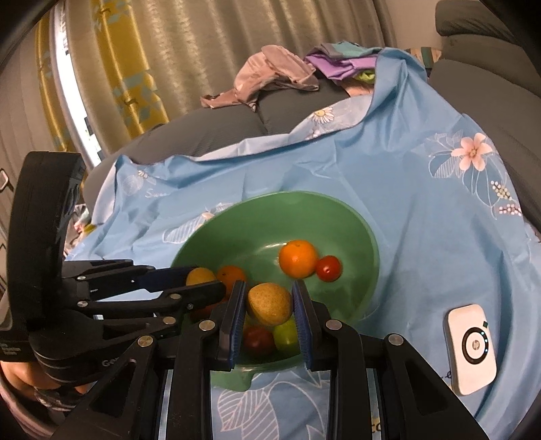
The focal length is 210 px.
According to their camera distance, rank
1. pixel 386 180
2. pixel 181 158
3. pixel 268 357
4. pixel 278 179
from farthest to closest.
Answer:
pixel 181 158, pixel 278 179, pixel 386 180, pixel 268 357

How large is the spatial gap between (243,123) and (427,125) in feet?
1.69

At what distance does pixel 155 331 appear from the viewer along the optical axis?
0.259ft

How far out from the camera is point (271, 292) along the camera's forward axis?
10.5cm

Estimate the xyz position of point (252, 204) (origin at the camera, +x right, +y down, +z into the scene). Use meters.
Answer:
(-0.022, -0.035, 0.259)

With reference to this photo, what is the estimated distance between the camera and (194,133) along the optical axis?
0.54m

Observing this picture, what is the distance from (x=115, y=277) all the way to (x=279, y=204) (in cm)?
19.8

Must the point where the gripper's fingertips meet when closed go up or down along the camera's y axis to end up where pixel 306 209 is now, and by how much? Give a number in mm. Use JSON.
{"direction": "up", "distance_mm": 64}

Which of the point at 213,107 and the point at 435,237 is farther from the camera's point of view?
the point at 213,107

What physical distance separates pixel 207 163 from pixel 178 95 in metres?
0.58

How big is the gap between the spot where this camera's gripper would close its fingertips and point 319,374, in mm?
104

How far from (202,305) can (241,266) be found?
0.440 feet

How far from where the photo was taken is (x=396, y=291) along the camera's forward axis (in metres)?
0.19

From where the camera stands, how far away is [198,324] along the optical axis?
0.08m

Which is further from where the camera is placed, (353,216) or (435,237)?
(435,237)

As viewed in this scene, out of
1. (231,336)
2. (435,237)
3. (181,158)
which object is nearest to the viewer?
(231,336)

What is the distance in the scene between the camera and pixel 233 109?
534 millimetres

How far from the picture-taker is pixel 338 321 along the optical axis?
78 millimetres

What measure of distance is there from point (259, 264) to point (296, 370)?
0.14m

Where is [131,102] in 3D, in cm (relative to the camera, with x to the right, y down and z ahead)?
(-68.1, -64.2, 71.2)

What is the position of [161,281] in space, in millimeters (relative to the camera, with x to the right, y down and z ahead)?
(-87, 39, 148)

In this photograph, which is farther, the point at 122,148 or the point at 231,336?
the point at 122,148

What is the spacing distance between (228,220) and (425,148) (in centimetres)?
47.1

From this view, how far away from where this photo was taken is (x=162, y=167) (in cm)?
52.3

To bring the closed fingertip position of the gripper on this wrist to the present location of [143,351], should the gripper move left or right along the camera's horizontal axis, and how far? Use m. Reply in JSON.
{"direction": "left", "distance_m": 0.047}

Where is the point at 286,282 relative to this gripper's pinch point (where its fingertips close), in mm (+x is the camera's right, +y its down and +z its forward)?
(19, 23, 111)

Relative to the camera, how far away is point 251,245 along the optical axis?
27.7cm
